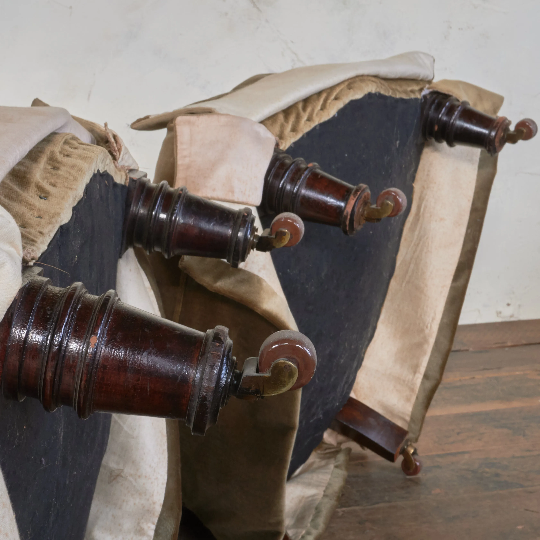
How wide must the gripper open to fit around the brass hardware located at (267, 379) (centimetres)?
2.5 cm
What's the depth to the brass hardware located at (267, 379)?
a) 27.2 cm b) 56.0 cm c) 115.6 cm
b
